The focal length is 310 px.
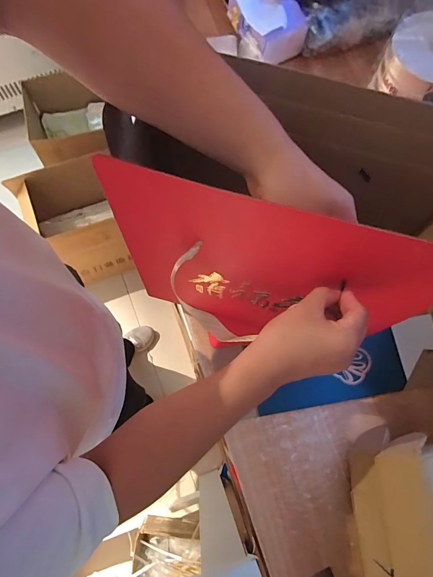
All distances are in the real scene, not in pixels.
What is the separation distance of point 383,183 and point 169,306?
44.95 inches

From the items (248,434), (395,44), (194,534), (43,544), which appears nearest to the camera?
(43,544)

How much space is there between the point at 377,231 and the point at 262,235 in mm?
90

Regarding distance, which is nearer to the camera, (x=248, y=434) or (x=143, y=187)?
(x=143, y=187)

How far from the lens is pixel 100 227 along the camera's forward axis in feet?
3.77

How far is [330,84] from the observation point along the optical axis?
0.31 m

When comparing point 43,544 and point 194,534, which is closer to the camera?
point 43,544

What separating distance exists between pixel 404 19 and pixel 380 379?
56.8cm

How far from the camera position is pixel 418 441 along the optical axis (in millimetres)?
367

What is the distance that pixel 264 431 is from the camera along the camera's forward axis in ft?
1.50

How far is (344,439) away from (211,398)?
0.32 metres

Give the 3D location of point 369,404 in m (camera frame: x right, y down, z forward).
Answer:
(0.247, 0.198, 0.482)

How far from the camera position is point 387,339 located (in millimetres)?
520

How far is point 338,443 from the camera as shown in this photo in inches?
17.95

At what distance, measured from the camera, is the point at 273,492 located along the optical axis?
16.52 inches

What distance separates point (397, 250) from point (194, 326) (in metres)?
0.33

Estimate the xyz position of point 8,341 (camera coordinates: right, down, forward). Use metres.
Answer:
(-0.167, 0.046, 0.235)

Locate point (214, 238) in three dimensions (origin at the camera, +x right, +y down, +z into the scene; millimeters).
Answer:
(-3, -40, 319)

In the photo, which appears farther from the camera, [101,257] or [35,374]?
[101,257]

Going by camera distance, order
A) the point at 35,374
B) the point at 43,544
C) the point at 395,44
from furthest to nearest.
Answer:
1. the point at 395,44
2. the point at 35,374
3. the point at 43,544

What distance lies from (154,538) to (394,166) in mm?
1015

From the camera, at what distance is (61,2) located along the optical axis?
8.75 inches

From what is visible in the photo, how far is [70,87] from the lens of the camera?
1.39 m
